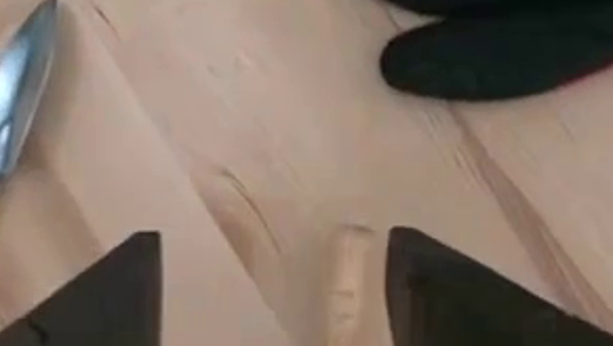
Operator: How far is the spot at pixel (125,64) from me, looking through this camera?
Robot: approximately 24.8 cm
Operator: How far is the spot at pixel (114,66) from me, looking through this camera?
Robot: approximately 24.9 cm
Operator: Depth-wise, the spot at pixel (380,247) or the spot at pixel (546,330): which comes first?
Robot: the spot at pixel (546,330)
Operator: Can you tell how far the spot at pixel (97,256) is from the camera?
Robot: approximately 24.8 cm
